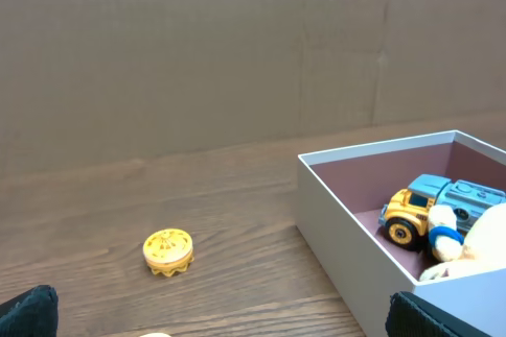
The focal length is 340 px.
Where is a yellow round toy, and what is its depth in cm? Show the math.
Location: (168, 245)
Edges: (143, 252), (192, 252)
Span in pixels = 192 − 143 = 49 px
True span ≈ 4.9 cm
Depth = focal length × true span / span in pixels = 340 × 4.9 / 49 = 34.0 cm
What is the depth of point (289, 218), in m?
0.413
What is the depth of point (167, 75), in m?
0.542
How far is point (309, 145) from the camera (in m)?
0.592
